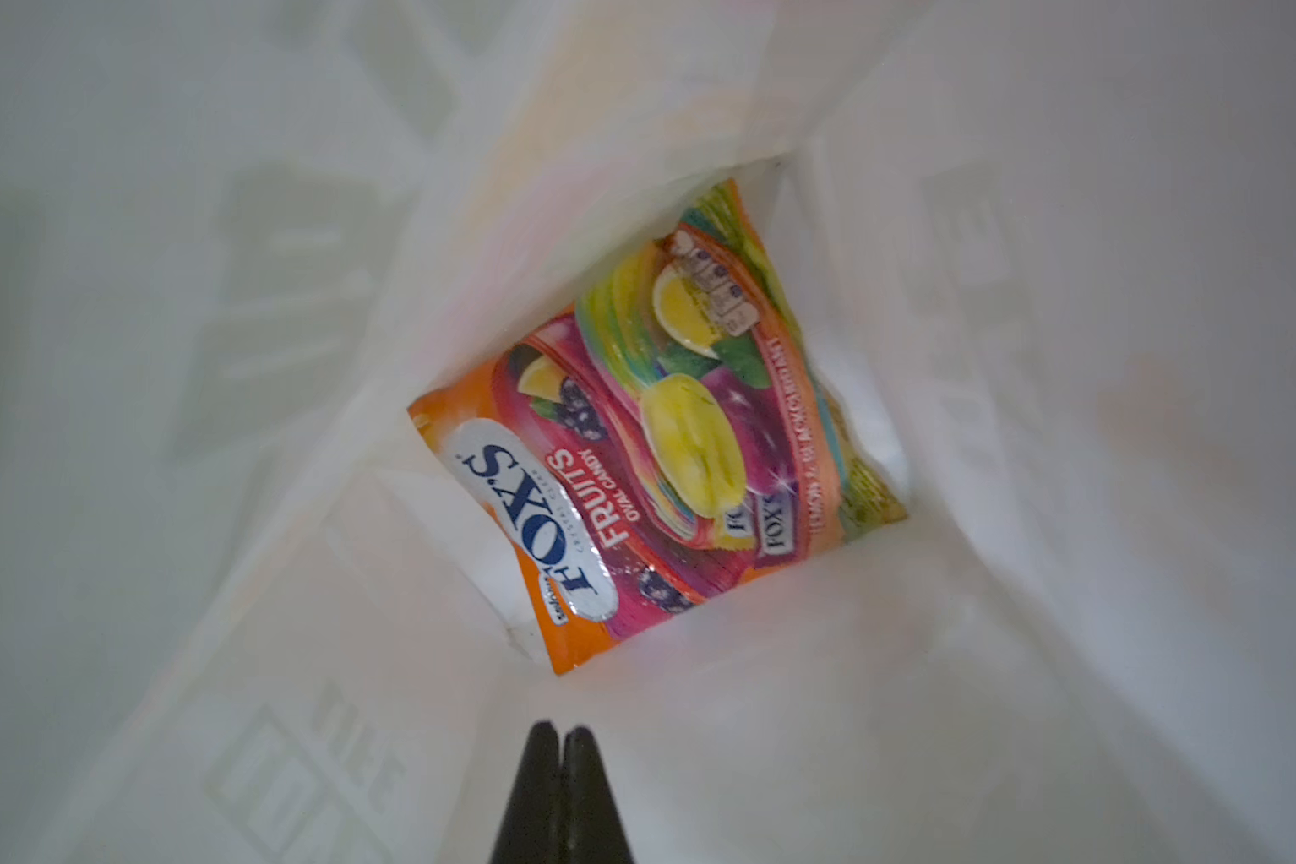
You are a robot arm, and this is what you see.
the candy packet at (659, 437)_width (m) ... 0.135
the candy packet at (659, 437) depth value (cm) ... 20.3
